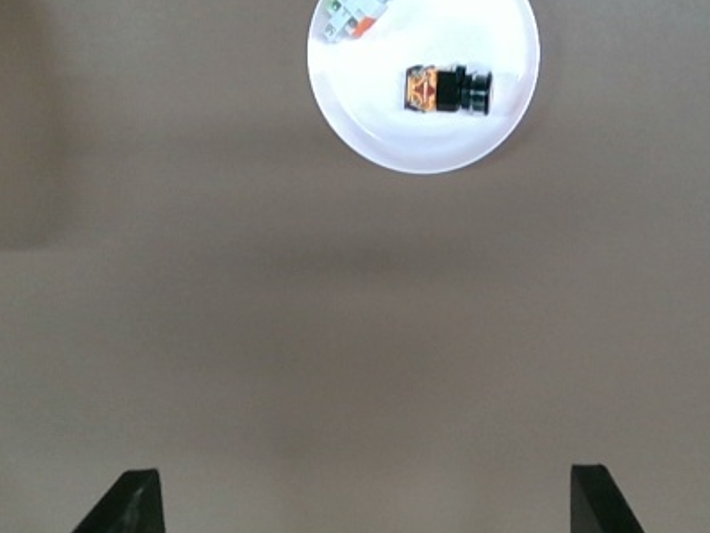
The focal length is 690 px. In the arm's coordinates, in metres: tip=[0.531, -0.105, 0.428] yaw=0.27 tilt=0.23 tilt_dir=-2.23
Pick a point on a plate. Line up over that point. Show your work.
Plate: at (462, 11)
Going straight down, the gripper lands at: (487, 172)
Offset right in the image ≈ -0.022 m
Offset up in the image ≈ 0.129 m
Image right, in the arm's axes = (cos(yaw), sin(yaw)) = (cos(0.27), sin(0.27)) = (0.964, 0.267)
Image up, in the arm's axes = (-sin(yaw), cos(yaw)) = (-0.267, 0.964)
Move = offset right × image right + offset up × image up = -0.022 × (0.964, 0.267) + 0.129 × (-0.267, 0.964) = (-0.056, 0.118) m
Goal = tip + move = (0.531, -0.105) + (-0.056, 0.118) = (0.475, 0.013) m
Distance to move = √((-0.056)² + 0.118²) = 0.131 m
Already lined up (within 0.02 m)? 0.131 ≥ 0.02, so no
